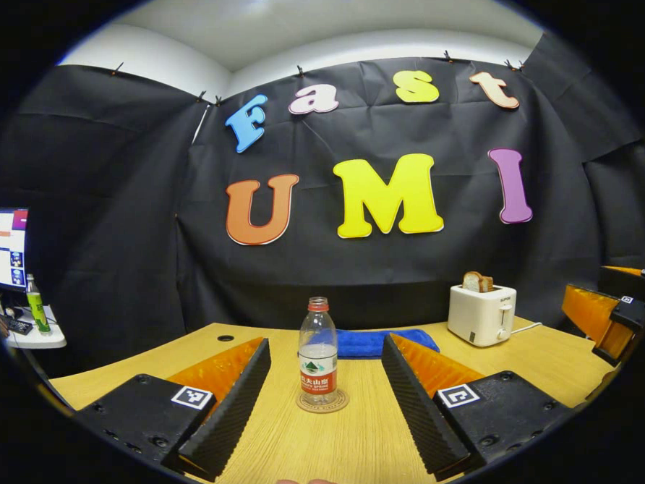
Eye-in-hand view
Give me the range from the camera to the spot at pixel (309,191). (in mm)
~754 millimetres.
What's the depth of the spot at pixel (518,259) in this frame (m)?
~0.557 metres.
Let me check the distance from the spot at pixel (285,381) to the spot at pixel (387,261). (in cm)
~45.1 centimetres.
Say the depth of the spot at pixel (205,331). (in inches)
~24.6 inches.
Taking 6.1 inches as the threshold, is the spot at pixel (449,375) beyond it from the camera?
No.
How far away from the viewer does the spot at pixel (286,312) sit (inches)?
~27.5 inches.
